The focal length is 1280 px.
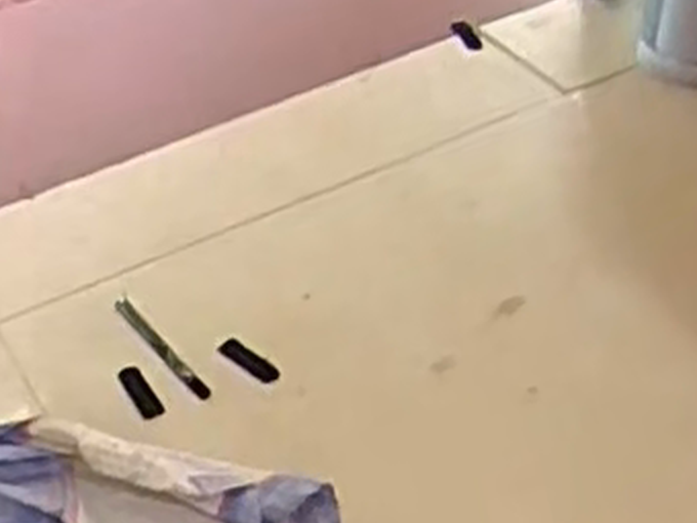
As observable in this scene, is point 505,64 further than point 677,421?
Yes

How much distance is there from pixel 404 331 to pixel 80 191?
320 millimetres

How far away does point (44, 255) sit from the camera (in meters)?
1.059

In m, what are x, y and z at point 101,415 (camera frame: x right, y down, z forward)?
(-0.186, 0.116, 0.954)

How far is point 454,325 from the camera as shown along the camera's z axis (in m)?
1.021

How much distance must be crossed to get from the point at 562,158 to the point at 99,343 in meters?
0.482

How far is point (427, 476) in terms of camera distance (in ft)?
2.942

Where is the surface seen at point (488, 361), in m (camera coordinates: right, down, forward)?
(0.108, 0.077, 0.999)

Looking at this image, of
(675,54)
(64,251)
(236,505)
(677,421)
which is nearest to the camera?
(236,505)

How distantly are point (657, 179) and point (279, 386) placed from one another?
458mm

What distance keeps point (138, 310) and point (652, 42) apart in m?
0.630

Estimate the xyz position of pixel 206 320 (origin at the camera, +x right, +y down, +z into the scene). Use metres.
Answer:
(-0.112, 0.047, 1.000)

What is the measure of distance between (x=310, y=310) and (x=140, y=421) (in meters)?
0.168

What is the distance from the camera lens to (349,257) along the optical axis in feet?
3.523

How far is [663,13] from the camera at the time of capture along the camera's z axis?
1.305m

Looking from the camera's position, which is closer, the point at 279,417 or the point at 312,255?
the point at 279,417

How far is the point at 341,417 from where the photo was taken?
937 millimetres

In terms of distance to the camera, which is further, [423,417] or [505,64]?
[505,64]

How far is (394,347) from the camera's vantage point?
1.000 metres

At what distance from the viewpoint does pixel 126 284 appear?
3.389 feet

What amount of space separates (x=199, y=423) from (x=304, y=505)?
10.3 cm

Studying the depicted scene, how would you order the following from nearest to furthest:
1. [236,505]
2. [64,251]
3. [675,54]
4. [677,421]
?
[236,505] < [677,421] < [64,251] < [675,54]

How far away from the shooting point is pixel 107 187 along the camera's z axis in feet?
3.685
